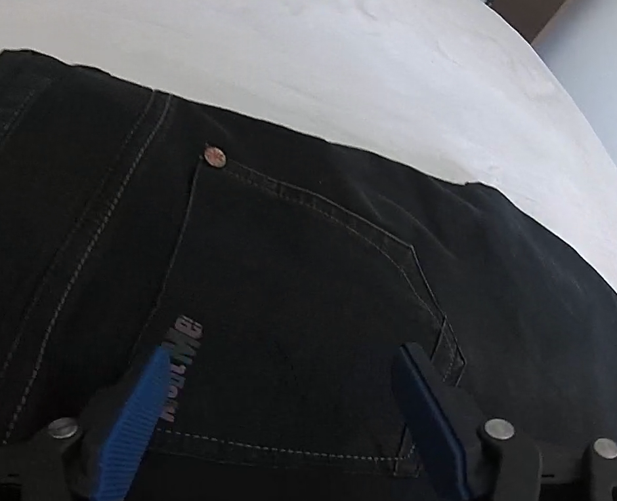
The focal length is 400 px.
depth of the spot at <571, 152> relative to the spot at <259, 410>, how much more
35.2 cm
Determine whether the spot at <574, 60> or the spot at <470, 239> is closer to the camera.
the spot at <470, 239>
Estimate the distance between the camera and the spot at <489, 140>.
36.6 cm
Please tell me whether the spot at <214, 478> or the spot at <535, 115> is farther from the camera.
the spot at <535, 115>
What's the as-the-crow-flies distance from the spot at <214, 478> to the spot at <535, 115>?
59.0 cm
